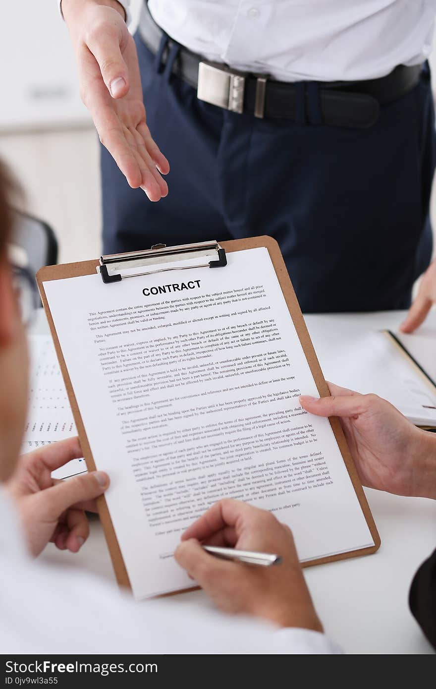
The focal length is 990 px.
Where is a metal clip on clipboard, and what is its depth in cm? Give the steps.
Location: (157, 258)
Edge pixels: (99, 267), (224, 251)
Size in the image = √((224 - 99)² + (267 - 251)²) = 126 px
Physical size ≈ 12.1 cm
Depth = focal length × physical size / size in the image = 990 × 12.1 / 126 = 95.1 cm
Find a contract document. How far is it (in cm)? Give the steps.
Location: (199, 410)
Edge pixels: (98, 275), (304, 558)
Size in the image = √((304 - 98)² + (558 - 275)²) = 350 px
Physical size ≈ 31.6 cm
Depth = focal length × physical size / size in the image = 990 × 31.6 / 350 = 89.4 cm
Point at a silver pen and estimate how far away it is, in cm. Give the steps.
Location: (245, 555)
Edge pixels: (204, 549), (280, 561)
Size in the image = √((280 - 204)² + (561 - 549)²) = 77 px
Physical size ≈ 6.1 cm
Depth = focal length × physical size / size in the image = 990 × 6.1 / 77 = 78.4 cm
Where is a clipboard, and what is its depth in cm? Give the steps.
Location: (213, 260)
Edge pixels: (122, 255), (342, 558)
Size in the image = √((342 - 122)² + (558 - 255)²) = 374 px
Physical size ≈ 35.4 cm
Depth = focal length × physical size / size in the image = 990 × 35.4 / 374 = 93.7 cm
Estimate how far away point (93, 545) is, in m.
0.90
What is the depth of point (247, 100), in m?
1.23
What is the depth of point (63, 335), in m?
0.90
